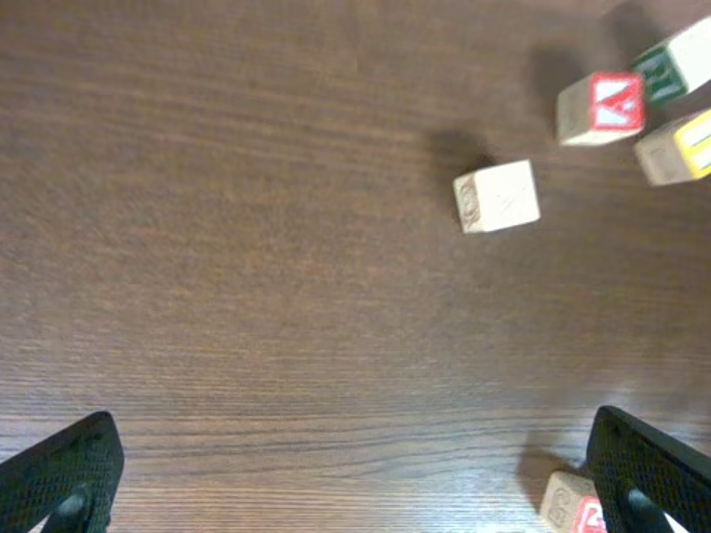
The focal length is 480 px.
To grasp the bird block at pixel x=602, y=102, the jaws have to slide right.
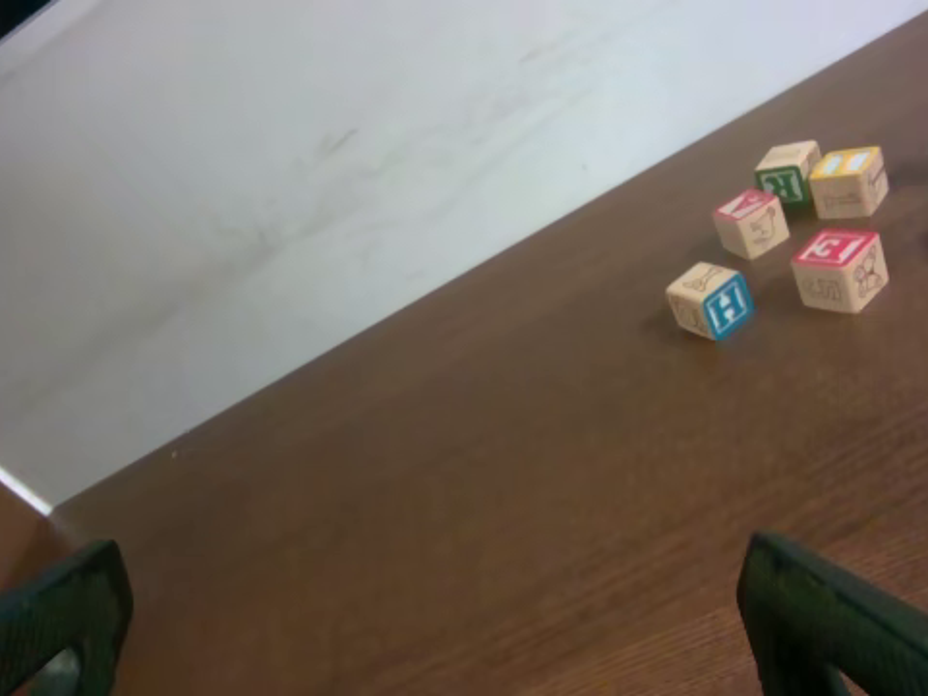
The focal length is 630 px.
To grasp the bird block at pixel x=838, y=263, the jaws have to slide right.
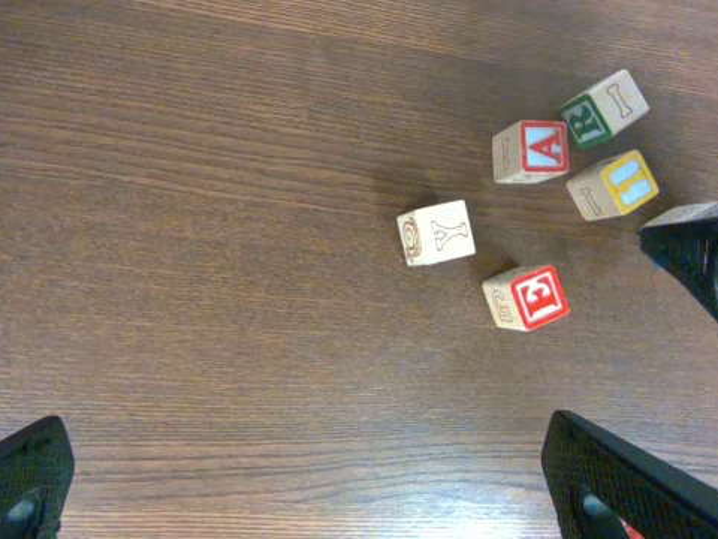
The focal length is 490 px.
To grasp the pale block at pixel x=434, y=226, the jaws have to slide right.
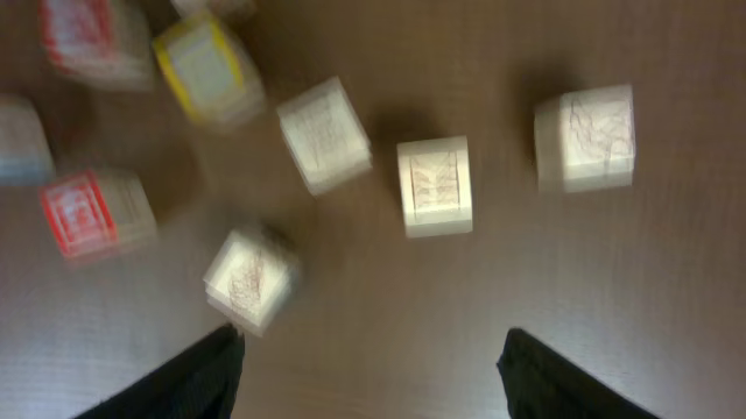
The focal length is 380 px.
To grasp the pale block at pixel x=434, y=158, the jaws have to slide right.
